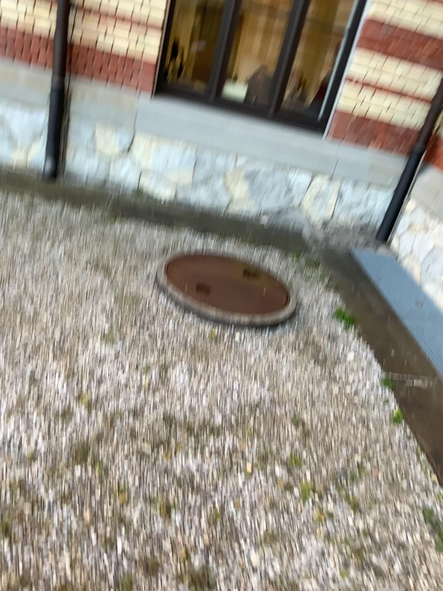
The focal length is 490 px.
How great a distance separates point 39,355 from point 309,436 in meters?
1.34

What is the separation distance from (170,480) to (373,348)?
1768 millimetres

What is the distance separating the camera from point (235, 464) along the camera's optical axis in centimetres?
201

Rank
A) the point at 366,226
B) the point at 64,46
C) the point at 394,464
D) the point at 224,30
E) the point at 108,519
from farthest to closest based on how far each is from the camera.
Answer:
the point at 366,226 > the point at 224,30 > the point at 64,46 > the point at 394,464 > the point at 108,519

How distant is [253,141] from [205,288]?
195 cm

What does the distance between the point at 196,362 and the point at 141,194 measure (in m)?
2.48

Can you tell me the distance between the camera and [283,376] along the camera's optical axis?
2652 millimetres

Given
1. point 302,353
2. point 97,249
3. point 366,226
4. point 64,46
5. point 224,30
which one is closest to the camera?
point 302,353

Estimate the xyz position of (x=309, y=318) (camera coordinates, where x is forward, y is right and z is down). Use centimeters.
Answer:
(334, 61, 20)

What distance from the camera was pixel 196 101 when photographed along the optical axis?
182 inches

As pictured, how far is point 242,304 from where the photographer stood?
3.12m

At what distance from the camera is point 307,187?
476 centimetres

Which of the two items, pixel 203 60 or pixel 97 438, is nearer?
pixel 97 438

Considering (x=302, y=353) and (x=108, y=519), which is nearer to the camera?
(x=108, y=519)

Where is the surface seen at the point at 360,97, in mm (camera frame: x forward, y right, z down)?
(4480, 1281, -1766)

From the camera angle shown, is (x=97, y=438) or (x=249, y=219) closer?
(x=97, y=438)

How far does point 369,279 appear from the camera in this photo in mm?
4152

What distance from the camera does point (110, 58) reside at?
4.17 m

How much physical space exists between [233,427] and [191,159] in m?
2.97

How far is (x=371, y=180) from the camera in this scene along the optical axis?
15.6 ft

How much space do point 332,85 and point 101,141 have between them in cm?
219

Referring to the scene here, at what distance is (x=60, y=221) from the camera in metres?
3.86

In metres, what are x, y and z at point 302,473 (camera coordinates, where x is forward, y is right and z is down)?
(2.06, 0.34, 0.78)
